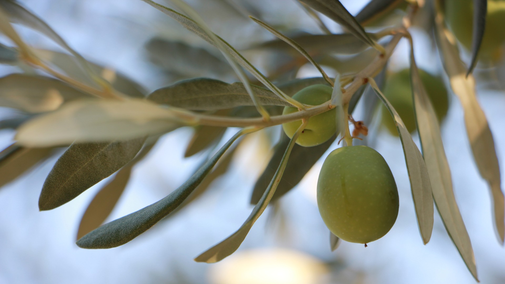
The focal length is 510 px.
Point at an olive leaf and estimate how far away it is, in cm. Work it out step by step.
Pixel: (473, 129)
Edges: (439, 14), (502, 242)
Span in pixels = √((502 - 439)² + (242 - 14)²) = 237 px
True span ≈ 7.0 cm
Distance = focal length · true span / span in pixels = 510 · 7.0 / 237 = 15.1 cm
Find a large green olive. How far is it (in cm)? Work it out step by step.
Pixel: (357, 194)
Edges: (347, 146), (366, 242)
Span in pixels = √((366 - 347)² + (242 - 146)²) = 98 px
True span ≈ 2.1 cm
Distance = focal length · true span / span in pixels = 510 · 2.1 / 98 = 10.9 cm
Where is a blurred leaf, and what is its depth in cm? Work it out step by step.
Pixel: (438, 167)
Edges: (412, 48), (474, 274)
Span in pixels = √((474 - 412)² + (274 - 48)²) = 234 px
True span ≈ 5.7 cm
Distance = focal length · true span / span in pixels = 510 · 5.7 / 234 = 12.4 cm
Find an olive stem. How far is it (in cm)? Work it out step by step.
Pixel: (346, 123)
Edges: (345, 104), (348, 145)
Span in pixels = √((348 - 345)² + (145 - 104)²) = 41 px
True span ≈ 1.0 cm
Distance = focal length · true span / span in pixels = 510 · 1.0 / 41 = 12.4 cm
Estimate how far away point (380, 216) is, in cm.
10.8
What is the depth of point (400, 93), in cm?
19.3
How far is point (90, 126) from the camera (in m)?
0.078
